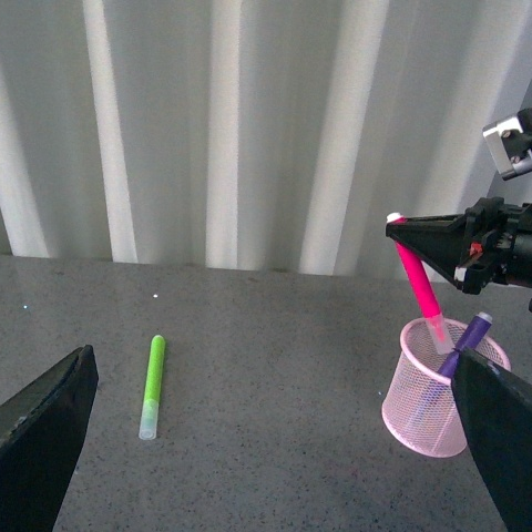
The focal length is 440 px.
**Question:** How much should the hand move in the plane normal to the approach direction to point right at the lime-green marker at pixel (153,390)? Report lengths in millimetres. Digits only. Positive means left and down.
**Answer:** (86, 256)

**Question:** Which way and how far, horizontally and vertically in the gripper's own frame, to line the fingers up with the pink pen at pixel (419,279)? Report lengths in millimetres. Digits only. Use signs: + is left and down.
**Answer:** (-151, 122)

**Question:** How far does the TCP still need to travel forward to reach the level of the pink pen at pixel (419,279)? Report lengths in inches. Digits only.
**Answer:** 9.5

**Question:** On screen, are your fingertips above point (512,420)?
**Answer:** yes

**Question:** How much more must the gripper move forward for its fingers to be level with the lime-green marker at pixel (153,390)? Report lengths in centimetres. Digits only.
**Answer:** 24.9

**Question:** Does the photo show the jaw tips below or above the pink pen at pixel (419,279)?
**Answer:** below

